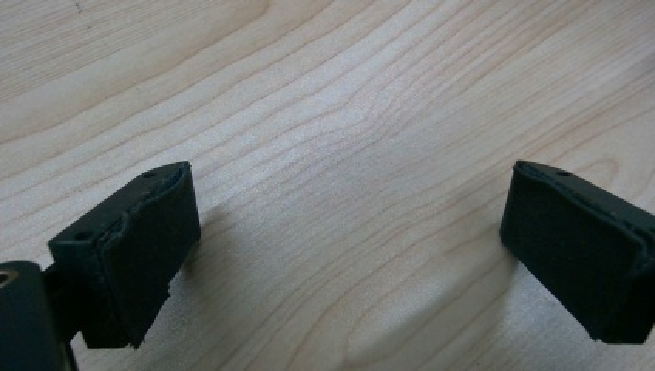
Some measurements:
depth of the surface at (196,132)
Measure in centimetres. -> 10.9 cm, roughly.
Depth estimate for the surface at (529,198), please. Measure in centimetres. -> Around 7.7 cm.
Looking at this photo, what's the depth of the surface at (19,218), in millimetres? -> I'd estimate 97 mm.
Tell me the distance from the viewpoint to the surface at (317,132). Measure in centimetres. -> About 11.0 cm.
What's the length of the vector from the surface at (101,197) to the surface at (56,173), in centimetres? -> Straight line: 1.8 cm.
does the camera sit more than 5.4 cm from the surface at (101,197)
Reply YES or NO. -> YES.
